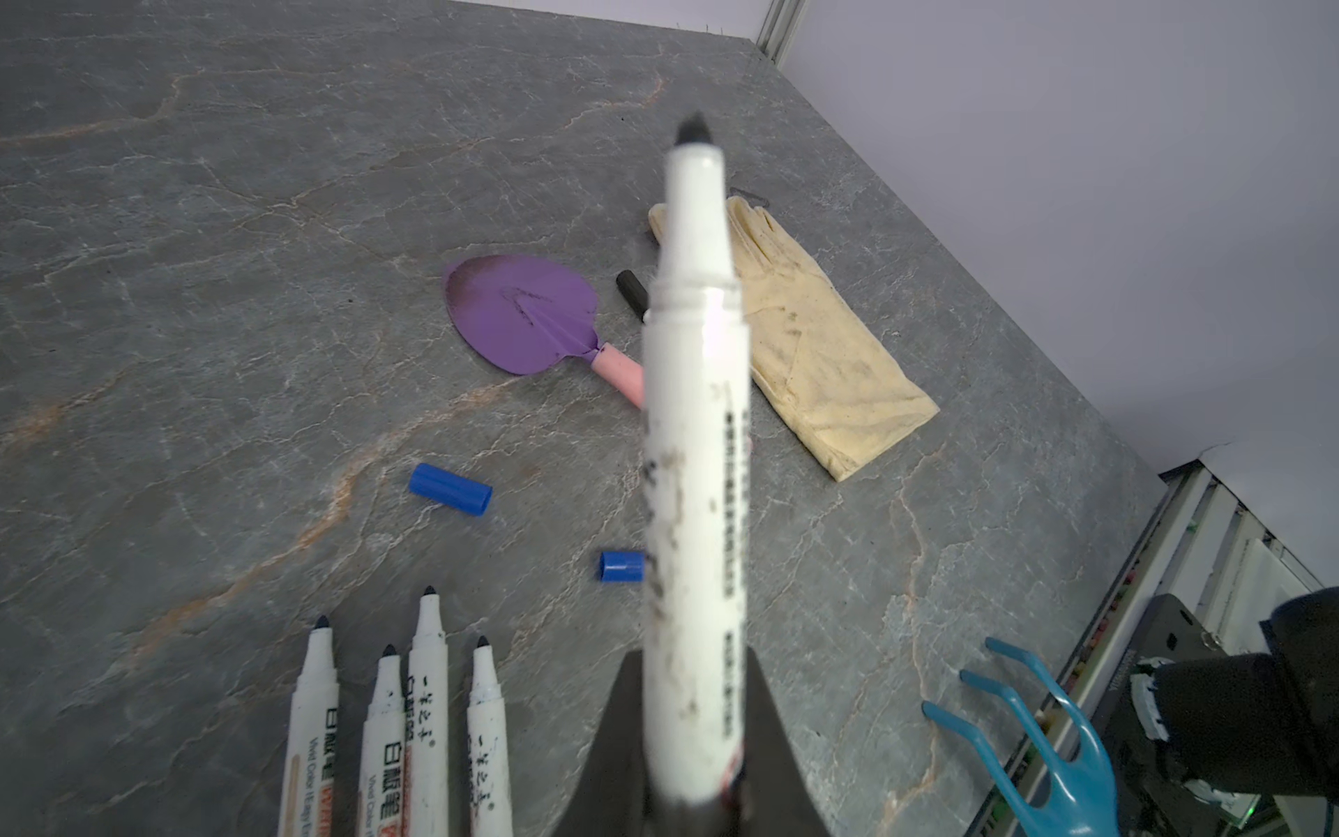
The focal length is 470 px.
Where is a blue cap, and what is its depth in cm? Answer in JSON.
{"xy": [434, 483], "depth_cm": 21.7}
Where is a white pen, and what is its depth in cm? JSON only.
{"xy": [314, 713], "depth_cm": 16.4}
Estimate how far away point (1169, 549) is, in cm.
39.4
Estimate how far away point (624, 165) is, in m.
0.408
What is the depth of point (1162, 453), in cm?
49.5
